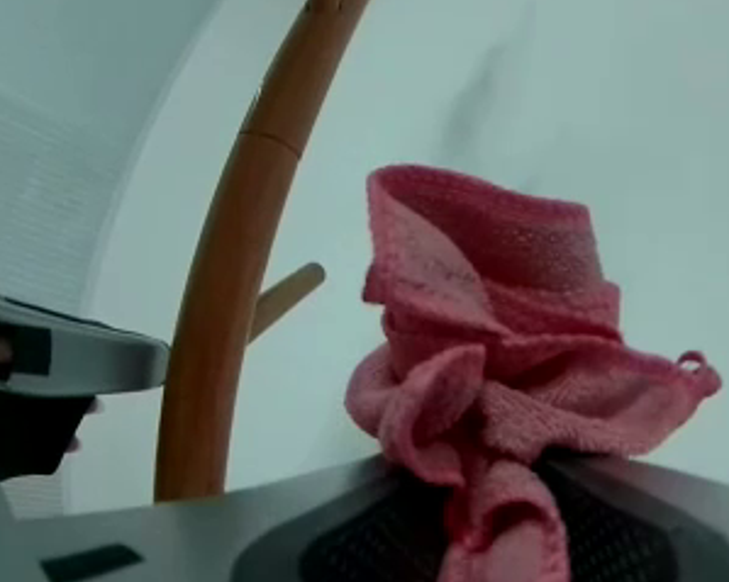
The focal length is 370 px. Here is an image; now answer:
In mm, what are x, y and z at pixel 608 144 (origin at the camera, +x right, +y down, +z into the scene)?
(219, -139, 274)

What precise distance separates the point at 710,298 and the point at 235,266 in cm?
30.2

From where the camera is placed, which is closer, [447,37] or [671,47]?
[671,47]

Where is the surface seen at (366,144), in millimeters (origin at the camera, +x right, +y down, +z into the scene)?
(-4, -233, 579)

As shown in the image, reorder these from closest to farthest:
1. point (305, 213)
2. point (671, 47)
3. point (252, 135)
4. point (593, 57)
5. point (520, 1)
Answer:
point (252, 135) < point (671, 47) < point (593, 57) < point (520, 1) < point (305, 213)

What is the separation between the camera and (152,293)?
98.0 centimetres

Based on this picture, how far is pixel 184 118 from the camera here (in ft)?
3.324

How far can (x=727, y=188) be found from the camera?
185mm

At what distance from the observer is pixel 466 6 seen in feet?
1.621

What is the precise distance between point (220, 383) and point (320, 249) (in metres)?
0.447

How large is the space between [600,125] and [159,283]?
1.049 metres

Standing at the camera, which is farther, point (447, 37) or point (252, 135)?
point (447, 37)

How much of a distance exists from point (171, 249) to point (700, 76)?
1141 millimetres

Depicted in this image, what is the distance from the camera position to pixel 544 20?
1.195ft

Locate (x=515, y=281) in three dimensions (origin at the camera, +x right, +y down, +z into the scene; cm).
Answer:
(4.0, -0.2, 9.2)

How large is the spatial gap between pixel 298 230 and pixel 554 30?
51.7 centimetres

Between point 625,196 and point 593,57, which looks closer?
point 625,196

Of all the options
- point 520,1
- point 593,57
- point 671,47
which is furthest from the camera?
point 520,1

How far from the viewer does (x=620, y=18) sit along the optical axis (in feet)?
0.924

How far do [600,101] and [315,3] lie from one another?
28.8 cm

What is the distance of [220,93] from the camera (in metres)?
1.052

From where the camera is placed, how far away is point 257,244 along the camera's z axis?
0.170m

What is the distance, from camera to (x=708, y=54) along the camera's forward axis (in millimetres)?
202
